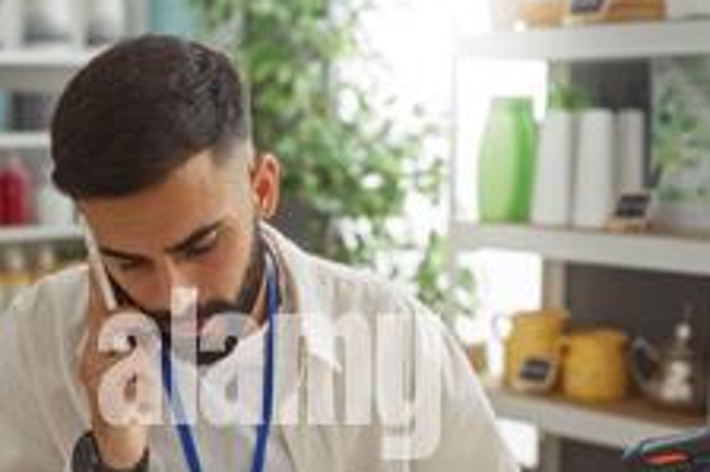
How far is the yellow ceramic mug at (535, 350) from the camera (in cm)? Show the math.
Opposite edges: (535, 309), (535, 394)
True size ≈ 17.1 cm
Size in the image = 394 - 309 = 85 px
Focal length ≈ 1350 px
Depth = focal length · true size / size in the image = 1350 · 17.1 / 85 = 271.6 cm
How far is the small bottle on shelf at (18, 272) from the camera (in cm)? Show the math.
Opposite edges: (10, 247), (10, 304)
True size ≈ 13.8 cm
Size in the image = 304 - 247 = 57 px
Depth = focal length · true size / size in the image = 1350 · 13.8 / 57 = 326.8 cm
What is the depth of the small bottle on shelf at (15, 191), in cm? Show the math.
Opposite edges: (16, 157), (16, 226)
True size ≈ 16.3 cm
Size in the image = 226 - 157 = 69 px
Depth = focal length · true size / size in the image = 1350 · 16.3 / 69 = 318.9 cm
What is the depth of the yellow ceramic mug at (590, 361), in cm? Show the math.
Opposite edges: (594, 327), (594, 405)
True size ≈ 15.1 cm
Size in the image = 405 - 327 = 78 px
Depth = focal length · true size / size in the image = 1350 · 15.1 / 78 = 261.3 cm
